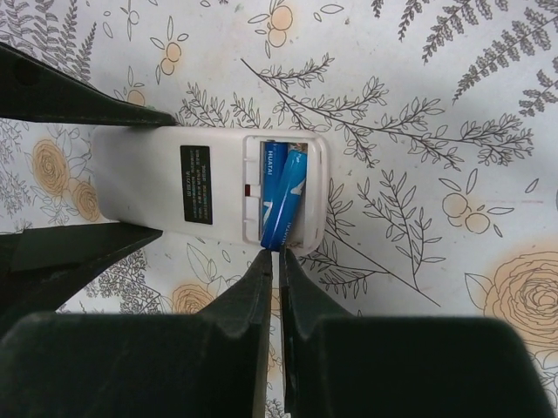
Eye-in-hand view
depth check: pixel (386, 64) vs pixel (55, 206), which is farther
pixel (55, 206)
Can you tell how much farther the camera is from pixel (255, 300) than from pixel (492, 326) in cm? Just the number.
5.7
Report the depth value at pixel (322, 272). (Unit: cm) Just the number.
16.3
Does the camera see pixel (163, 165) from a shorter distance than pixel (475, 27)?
no
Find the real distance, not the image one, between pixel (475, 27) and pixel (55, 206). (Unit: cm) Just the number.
26.9
